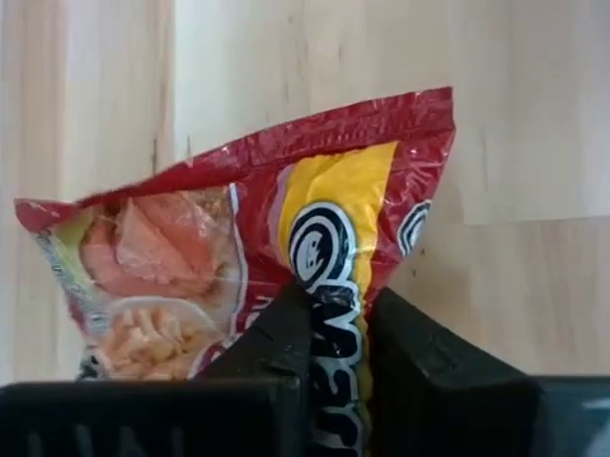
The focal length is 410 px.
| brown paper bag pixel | Brown paper bag not visible. |
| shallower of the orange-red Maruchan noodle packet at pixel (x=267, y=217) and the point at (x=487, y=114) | orange-red Maruchan noodle packet at pixel (x=267, y=217) |
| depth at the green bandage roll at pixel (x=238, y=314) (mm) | Not in frame. |
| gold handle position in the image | Not in frame. |
